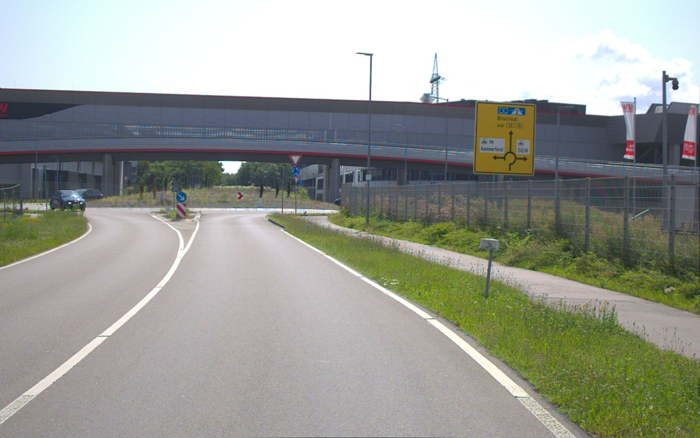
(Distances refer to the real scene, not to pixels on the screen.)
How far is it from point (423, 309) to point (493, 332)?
324 centimetres

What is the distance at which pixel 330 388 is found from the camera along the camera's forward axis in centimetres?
992

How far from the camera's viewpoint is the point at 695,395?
8.94 meters

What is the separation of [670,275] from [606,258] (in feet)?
11.3

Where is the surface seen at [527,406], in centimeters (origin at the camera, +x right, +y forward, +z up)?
(128, 891, -136)

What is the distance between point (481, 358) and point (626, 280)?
40.2ft

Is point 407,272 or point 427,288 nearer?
point 427,288

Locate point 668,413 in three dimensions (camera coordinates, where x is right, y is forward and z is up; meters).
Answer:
(2.17, 8.44, -1.33)

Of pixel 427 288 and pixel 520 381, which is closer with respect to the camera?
pixel 520 381

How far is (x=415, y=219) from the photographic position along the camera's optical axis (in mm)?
52092

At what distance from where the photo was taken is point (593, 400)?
8.79 metres

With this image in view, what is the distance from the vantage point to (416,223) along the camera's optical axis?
1909 inches

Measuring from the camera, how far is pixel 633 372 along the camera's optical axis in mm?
10372

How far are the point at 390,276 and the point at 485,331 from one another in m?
8.58

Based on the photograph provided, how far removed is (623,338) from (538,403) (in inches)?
170

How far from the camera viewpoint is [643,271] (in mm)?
23362

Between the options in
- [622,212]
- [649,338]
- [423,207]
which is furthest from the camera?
[423,207]

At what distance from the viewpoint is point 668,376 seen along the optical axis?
32.9ft

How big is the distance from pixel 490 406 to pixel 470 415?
339mm

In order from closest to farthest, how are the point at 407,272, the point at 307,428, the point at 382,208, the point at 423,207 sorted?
1. the point at 307,428
2. the point at 407,272
3. the point at 423,207
4. the point at 382,208

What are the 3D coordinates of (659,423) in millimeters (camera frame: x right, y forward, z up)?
(1979, 7936, -1318)

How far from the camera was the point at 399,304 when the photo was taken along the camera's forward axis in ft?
56.0
